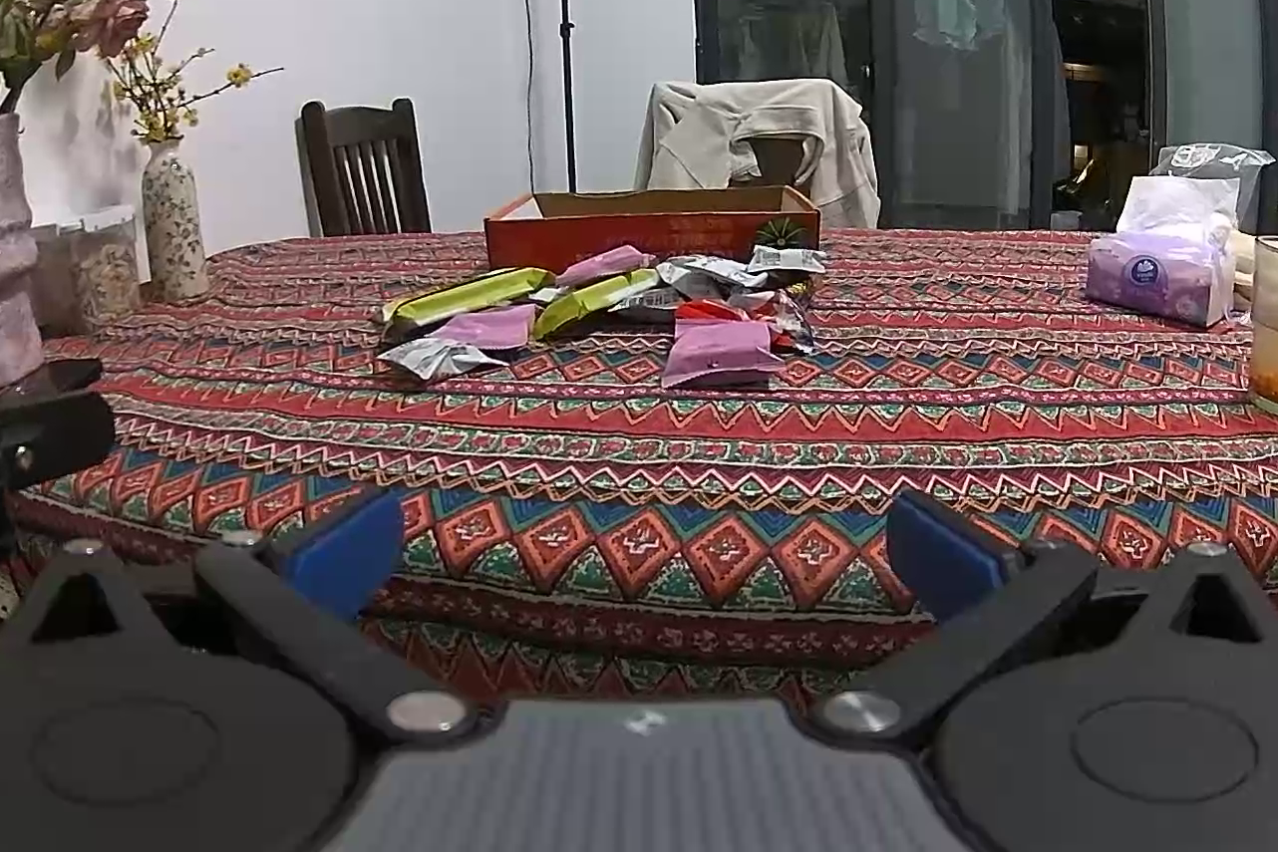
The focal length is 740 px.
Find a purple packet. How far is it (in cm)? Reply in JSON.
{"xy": [1169, 277], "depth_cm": 53.6}
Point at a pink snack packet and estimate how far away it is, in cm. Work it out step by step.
Position in the image: (493, 331)
Edge pixels: (435, 338), (530, 325)
Apparent size = √((530 - 435)² + (338 - 325)²) = 96 px
Real size ≈ 7.2 cm
Distance = focal length · real size / apparent size = 740 · 7.2 / 96 = 55.5 cm
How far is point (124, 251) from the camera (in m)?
0.667
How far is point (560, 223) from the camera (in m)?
0.708
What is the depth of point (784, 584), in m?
0.272
